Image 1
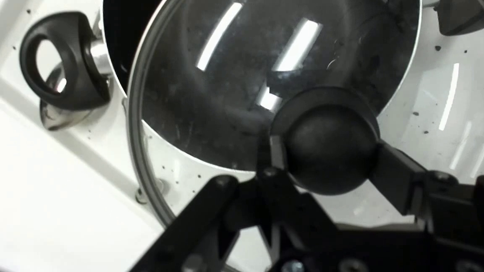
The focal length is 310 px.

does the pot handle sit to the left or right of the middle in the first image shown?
left

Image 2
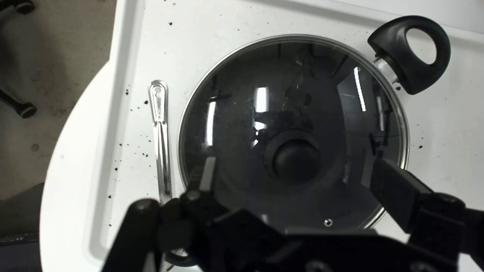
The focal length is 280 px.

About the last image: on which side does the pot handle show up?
right

